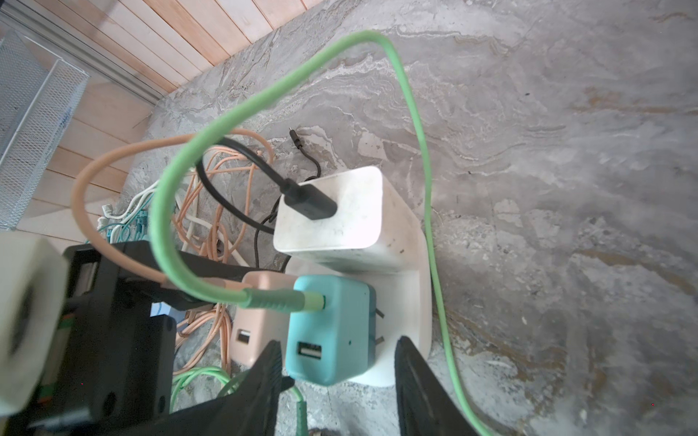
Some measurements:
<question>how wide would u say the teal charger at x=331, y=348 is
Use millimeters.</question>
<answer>Approx. 42 millimeters</answer>
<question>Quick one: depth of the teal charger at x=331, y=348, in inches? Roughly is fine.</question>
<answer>Approx. 4 inches</answer>
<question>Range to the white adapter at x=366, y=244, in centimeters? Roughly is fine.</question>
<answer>Approx. 9 centimeters</answer>
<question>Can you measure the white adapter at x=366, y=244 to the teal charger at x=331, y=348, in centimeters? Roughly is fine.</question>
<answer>Approx. 4 centimeters</answer>
